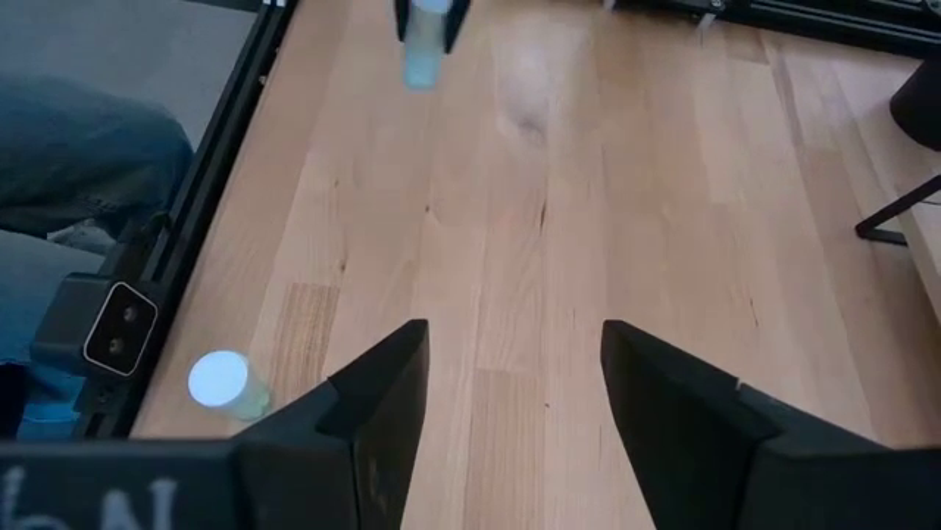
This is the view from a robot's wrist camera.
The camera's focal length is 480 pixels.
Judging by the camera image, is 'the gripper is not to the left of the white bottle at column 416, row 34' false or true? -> true
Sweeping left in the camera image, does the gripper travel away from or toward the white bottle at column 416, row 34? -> toward
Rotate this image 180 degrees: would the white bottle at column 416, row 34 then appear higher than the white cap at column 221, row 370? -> no
